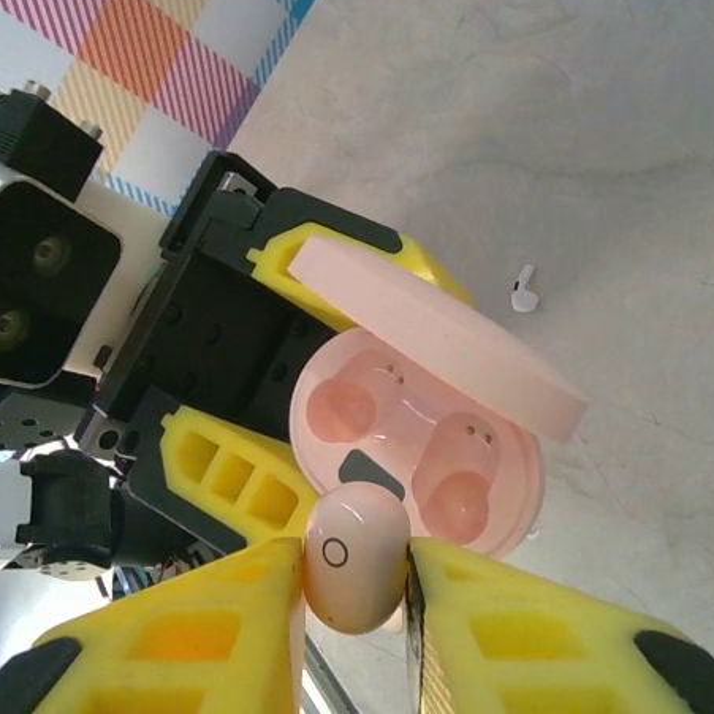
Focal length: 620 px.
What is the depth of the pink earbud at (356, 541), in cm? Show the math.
Actual size ≈ 2.1 cm
Edge pixels: (349, 634), (362, 481)
Apparent size = √((362 - 349)² + (634 - 481)²) = 154 px
Depth = focal length × actual size / apparent size = 620 × 2.1 / 154 = 8.5 cm
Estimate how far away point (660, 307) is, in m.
0.346
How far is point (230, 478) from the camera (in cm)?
14.6
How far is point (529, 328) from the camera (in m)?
0.394
